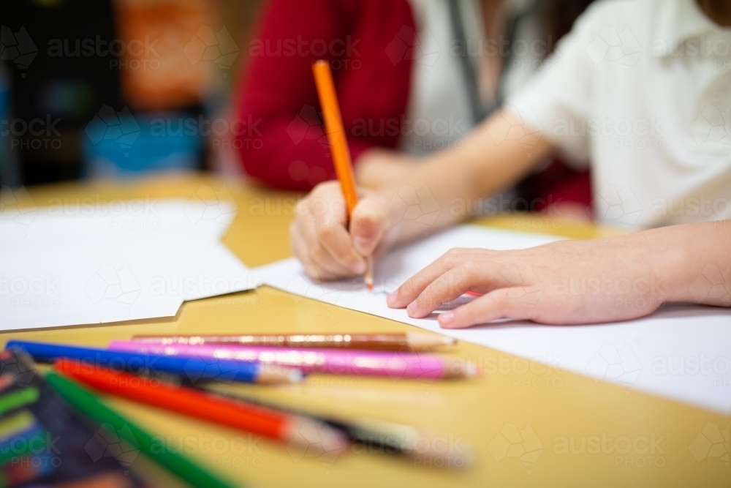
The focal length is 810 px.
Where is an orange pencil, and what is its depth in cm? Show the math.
Position in the image: (207, 407)
Opposite edges: (53, 365), (347, 444)
Size in pixels = sqrt((347 - 53)^2 + (444 - 365)^2) = 304 px
Actual size ≈ 12.3 cm
Depth = focal length * actual size / size in pixels = 810 * 12.3 / 304 = 32.8 cm
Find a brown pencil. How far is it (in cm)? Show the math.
Position in the image: (314, 341)
Opposite edges: (132, 339), (455, 341)
Size in pixels = sqrt((455 - 132)^2 + (341 - 339)^2) = 323 px
Actual size ≈ 15.1 cm
Depth = focal length * actual size / size in pixels = 810 * 15.1 / 323 = 37.9 cm
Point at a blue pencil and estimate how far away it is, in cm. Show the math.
Position in the image: (165, 364)
Opposite edges: (5, 347), (301, 377)
Size in pixels = sqrt((301 - 5)^2 + (377 - 347)^2) = 298 px
Actual size ≈ 13.0 cm
Depth = focal length * actual size / size in pixels = 810 * 13.0 / 298 = 35.3 cm
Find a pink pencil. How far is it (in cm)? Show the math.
Position in the image: (319, 358)
Opposite edges: (109, 346), (474, 369)
Size in pixels = sqrt((474 - 109)^2 + (369 - 346)^2) = 366 px
Actual size ≈ 16.4 cm
Depth = focal length * actual size / size in pixels = 810 * 16.4 / 366 = 36.3 cm
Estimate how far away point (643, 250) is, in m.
0.432
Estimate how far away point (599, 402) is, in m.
0.349
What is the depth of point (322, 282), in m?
0.496
